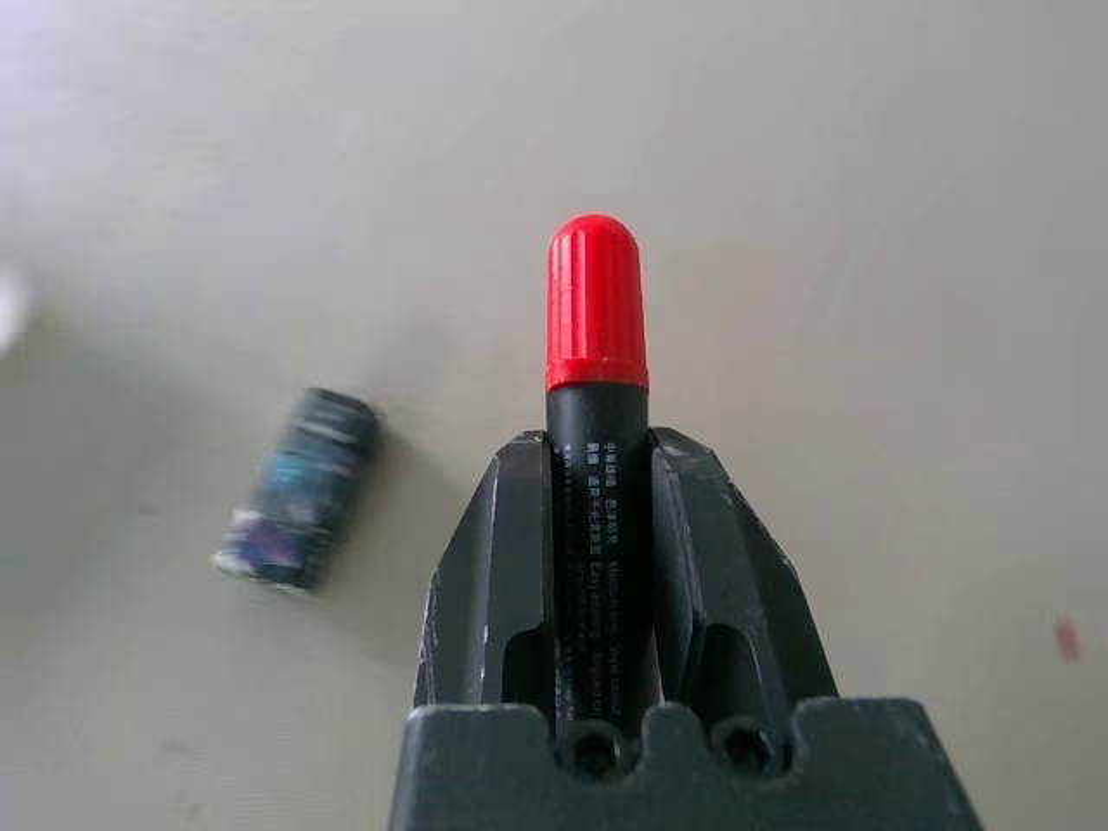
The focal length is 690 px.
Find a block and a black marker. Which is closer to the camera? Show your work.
Block: at (296, 490), depth ≈ 13.9 cm
Black marker: at (598, 399), depth ≈ 11.0 cm
Compare the depths: 11.0 < 13.9
Closer to the camera: black marker
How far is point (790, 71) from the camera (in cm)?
19.9
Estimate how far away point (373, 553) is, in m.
0.152
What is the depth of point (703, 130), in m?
0.191
